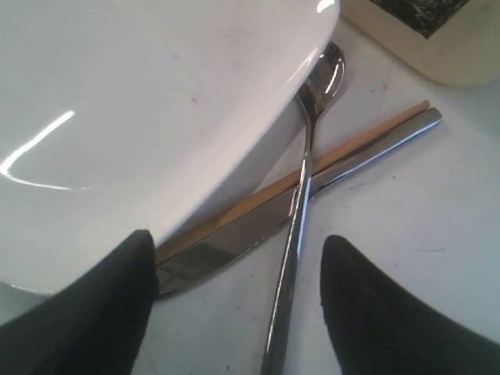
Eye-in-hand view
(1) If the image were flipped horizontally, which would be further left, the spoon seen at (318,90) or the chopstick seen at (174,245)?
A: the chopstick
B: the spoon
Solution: B
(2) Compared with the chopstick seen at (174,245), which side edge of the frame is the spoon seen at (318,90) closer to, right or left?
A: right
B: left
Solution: A
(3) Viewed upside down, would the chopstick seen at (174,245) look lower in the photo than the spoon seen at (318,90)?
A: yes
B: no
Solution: B
